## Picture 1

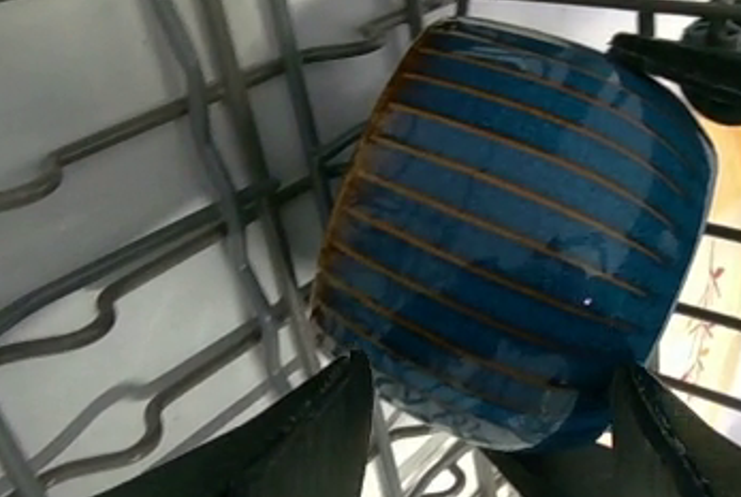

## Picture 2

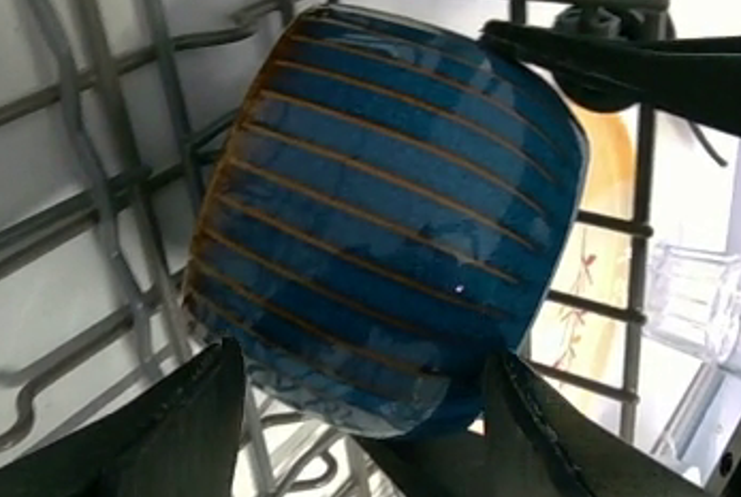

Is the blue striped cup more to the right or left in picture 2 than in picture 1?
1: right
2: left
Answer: 2
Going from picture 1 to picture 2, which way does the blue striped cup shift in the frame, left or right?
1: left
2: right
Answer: 1
